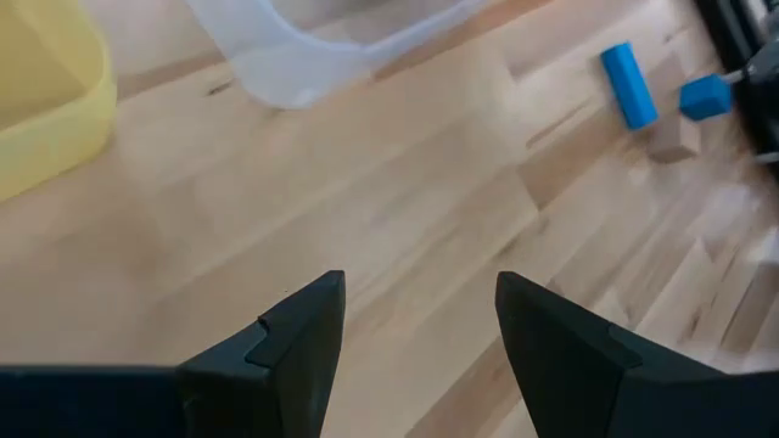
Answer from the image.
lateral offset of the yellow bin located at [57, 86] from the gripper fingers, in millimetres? Something like 154 mm to the left.
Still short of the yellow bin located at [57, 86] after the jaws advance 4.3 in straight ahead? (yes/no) no
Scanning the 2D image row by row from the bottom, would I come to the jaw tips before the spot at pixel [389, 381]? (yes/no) No.
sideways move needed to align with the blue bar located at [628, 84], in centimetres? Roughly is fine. Roughly 19 cm to the right for the blue bar located at [628, 84].
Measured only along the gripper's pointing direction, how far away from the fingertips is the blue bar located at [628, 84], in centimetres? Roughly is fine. 26 cm or so.
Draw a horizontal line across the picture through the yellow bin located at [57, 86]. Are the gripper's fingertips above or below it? In the picture, the gripper's fingertips are below the yellow bin located at [57, 86].
